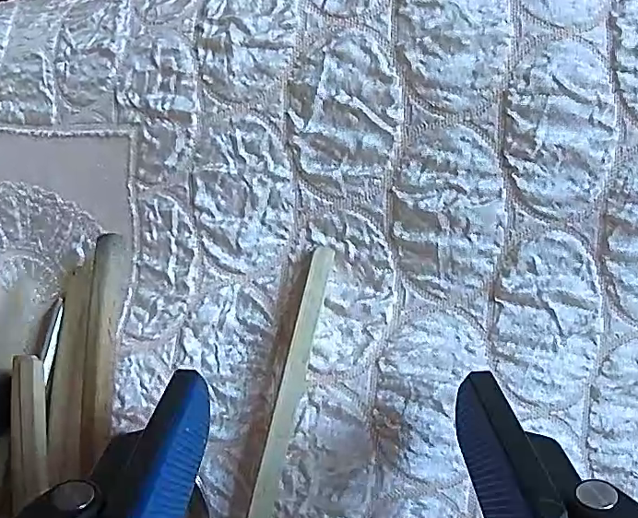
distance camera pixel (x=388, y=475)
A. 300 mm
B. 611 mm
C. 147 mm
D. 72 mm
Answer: C
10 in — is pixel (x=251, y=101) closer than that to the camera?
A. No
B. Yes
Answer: B
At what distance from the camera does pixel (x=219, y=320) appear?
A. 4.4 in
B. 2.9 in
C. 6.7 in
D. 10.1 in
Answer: C
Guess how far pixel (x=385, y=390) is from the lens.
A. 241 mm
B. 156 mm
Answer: B
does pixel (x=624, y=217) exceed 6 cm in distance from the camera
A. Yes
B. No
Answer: A
